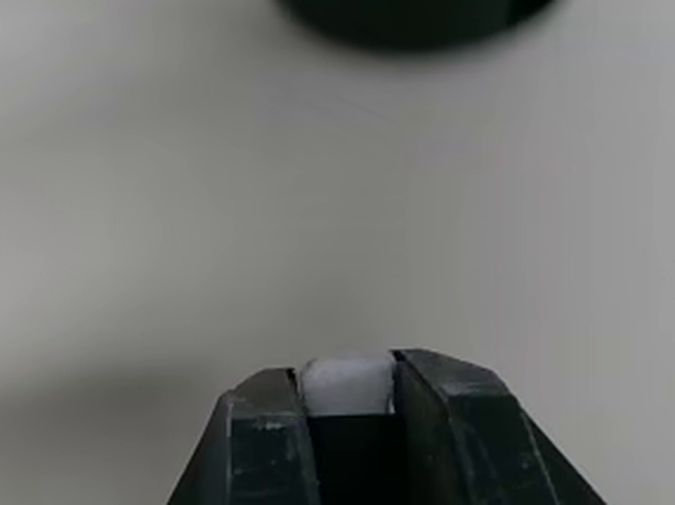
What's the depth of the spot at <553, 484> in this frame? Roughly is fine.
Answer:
Approximately 3 inches.
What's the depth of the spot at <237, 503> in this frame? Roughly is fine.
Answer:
Approximately 3 inches.
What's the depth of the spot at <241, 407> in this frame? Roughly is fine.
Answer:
Approximately 3 inches.
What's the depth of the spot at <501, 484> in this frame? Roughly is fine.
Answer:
Approximately 3 inches.
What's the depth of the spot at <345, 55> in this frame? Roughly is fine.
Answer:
Approximately 6 inches.
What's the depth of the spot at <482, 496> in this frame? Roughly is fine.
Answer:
Approximately 3 inches.
